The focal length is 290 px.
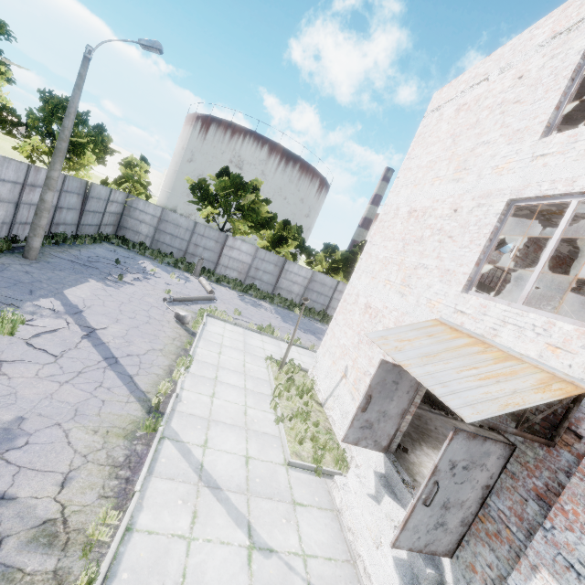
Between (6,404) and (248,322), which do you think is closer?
(6,404)

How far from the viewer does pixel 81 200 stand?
60.3 feet

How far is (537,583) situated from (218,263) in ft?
85.4

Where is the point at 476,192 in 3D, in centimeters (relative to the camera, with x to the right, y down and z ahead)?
(458, -249, 727)

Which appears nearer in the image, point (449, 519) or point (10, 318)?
point (449, 519)

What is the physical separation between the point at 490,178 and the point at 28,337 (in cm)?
1227

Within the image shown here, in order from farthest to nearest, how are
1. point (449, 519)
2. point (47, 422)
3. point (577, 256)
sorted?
point (577, 256) → point (47, 422) → point (449, 519)

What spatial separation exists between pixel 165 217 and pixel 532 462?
88.6 ft

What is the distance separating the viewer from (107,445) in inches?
221

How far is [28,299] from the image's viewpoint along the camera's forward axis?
31.0 feet

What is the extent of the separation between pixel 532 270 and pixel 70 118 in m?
21.1

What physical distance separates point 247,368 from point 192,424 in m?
4.10

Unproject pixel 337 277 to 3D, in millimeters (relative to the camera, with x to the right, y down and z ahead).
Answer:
(5047, -1682, 32625)

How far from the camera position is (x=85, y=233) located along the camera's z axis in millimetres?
20016

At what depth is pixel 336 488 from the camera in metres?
6.73

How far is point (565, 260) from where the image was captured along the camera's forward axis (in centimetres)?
1380

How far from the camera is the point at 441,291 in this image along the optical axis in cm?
716

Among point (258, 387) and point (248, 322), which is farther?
point (248, 322)

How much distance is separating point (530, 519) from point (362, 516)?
3159 mm

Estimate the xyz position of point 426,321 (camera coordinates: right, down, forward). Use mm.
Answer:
(3099, 666, 6770)

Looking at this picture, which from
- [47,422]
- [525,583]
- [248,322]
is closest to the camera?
[525,583]

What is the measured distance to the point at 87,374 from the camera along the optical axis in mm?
7270

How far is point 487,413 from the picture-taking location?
145 inches
